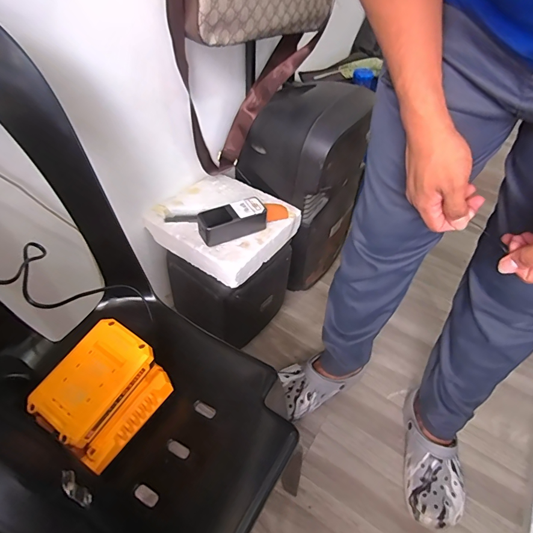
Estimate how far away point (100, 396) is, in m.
0.358
